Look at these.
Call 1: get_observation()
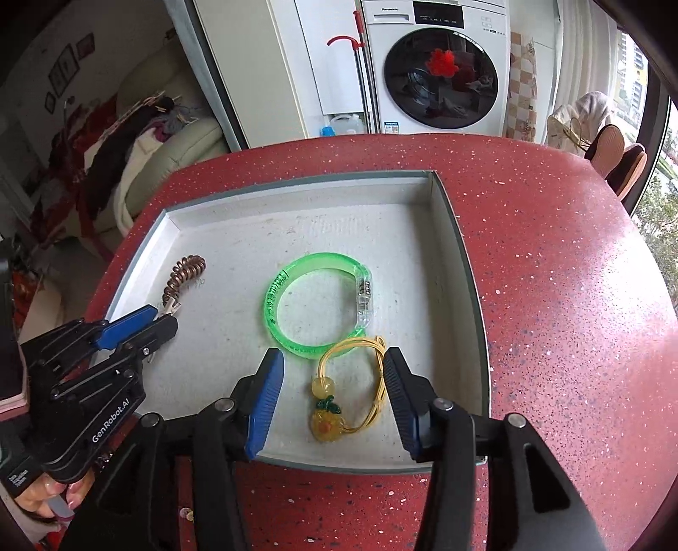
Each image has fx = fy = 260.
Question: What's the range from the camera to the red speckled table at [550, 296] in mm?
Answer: Seen from the camera, the red speckled table at [550, 296] lies at a depth of 148 millimetres.

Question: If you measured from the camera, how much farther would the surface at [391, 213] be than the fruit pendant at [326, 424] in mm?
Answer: Relative to the camera, the surface at [391, 213] is deeper than the fruit pendant at [326, 424] by 89 millimetres.

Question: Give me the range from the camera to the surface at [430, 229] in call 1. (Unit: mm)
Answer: Relative to the camera, the surface at [430, 229] in call 1 sits at a depth of 199 millimetres.

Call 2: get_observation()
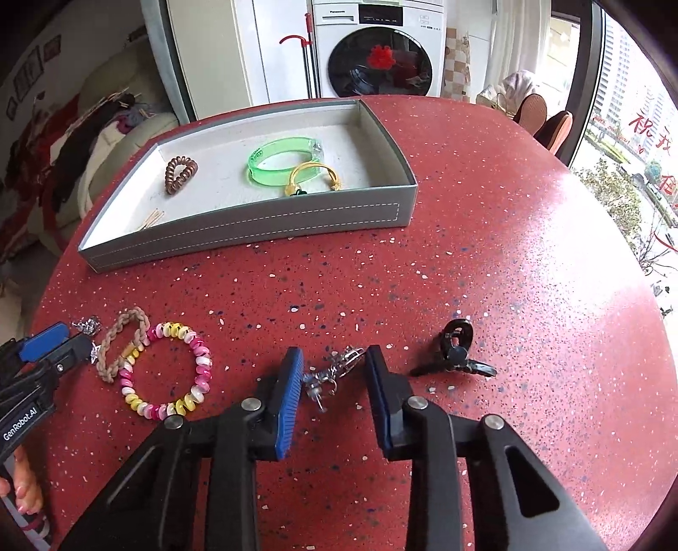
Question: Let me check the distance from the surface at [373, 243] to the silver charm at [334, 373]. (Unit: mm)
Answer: The silver charm at [334, 373] lies at a distance from the surface at [373, 243] of about 91 millimetres.

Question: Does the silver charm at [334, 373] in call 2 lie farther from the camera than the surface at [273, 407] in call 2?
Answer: yes

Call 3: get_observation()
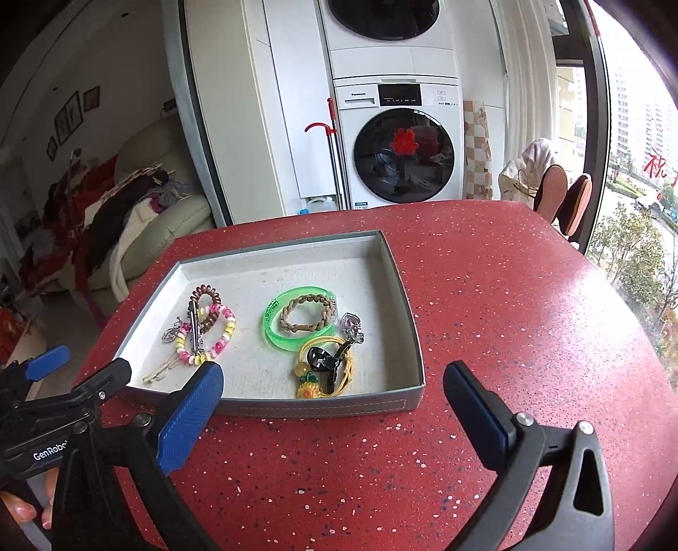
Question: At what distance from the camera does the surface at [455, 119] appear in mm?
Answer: From the viewpoint of this photo, the surface at [455, 119] is 931 millimetres away.

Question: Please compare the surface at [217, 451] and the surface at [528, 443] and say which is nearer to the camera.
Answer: Between the surface at [217, 451] and the surface at [528, 443], the one that comes first in depth is the surface at [528, 443].

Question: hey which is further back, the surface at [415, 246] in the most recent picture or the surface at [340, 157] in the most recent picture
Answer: Checking the surface at [415, 246] in the most recent picture against the surface at [340, 157] in the most recent picture, the farther from the camera turns out to be the surface at [340, 157] in the most recent picture.

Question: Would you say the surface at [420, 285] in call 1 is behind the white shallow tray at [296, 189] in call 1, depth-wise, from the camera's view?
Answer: no

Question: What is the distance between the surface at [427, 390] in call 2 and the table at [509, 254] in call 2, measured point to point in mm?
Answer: The estimated distance from the table at [509, 254] in call 2 to the surface at [427, 390] in call 2 is 122 millimetres.

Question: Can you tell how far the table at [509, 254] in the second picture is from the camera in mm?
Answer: The distance from the camera to the table at [509, 254] in the second picture is 161 millimetres.

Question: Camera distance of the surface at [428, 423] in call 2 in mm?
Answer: From the lens, the surface at [428, 423] in call 2 is about 66 millimetres away.

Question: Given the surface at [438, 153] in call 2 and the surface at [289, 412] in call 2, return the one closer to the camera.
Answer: Looking at the surface at [438, 153] in call 2 and the surface at [289, 412] in call 2, the camera sits closer to the surface at [289, 412] in call 2.

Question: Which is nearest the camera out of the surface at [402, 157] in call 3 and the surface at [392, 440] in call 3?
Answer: The surface at [402, 157] in call 3 and the surface at [392, 440] in call 3 differ in depth, and the closer of them is the surface at [392, 440] in call 3.

